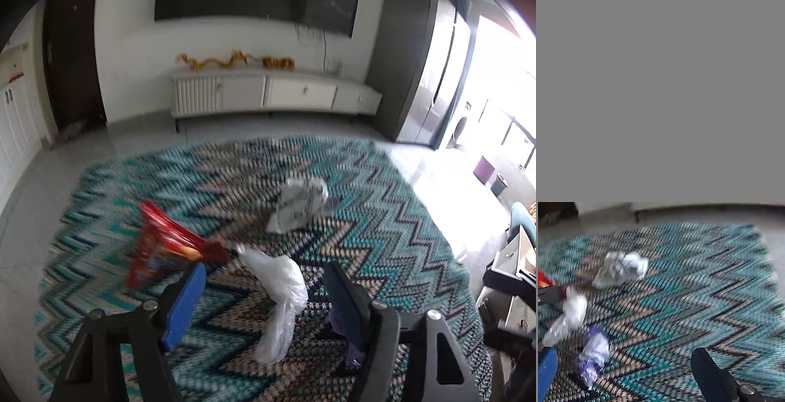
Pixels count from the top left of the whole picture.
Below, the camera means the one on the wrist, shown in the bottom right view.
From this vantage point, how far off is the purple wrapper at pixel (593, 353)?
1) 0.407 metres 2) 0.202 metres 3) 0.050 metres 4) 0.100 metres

2

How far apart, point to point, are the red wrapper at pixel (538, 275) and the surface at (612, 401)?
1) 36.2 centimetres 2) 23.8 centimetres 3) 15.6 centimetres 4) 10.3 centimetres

2

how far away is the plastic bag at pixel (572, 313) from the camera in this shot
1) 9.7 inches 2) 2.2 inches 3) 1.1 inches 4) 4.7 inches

1

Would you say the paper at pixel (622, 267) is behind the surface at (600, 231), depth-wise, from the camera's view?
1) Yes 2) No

2

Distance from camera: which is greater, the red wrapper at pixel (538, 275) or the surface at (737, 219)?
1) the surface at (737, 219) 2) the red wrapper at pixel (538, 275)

1

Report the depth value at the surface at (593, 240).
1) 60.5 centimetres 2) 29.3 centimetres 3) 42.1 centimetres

3

